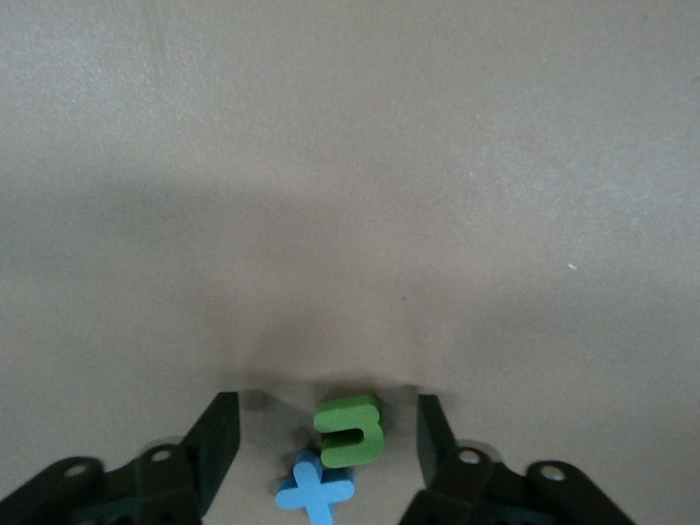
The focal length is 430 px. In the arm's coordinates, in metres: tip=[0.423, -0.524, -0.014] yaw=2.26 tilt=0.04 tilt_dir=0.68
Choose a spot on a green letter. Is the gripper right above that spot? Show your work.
Green letter: at (350, 430)
Spot straight below the gripper: (326, 427)
Gap right in the picture ~ 0.010 m
Gap up in the picture ~ 0.004 m
Picture right, in the arm's axes = (cos(yaw), sin(yaw)) = (cos(2.26), sin(2.26)) = (-0.636, 0.772)
Picture up, in the arm's axes = (-sin(yaw), cos(yaw)) = (-0.772, -0.636)
Move = gap right * picture right + gap up * picture up = 0.010 * (-0.636, 0.772) + 0.004 * (-0.772, -0.636) = (-0.009, 0.005) m
Goal = tip + move = (0.423, -0.524) + (-0.009, 0.005) = (0.414, -0.519) m
Distance to move = sqrt((-0.009)**2 + 0.005**2) = 0.010 m
Lined up (within 0.02 m)? 0.010 < 0.02, so yes
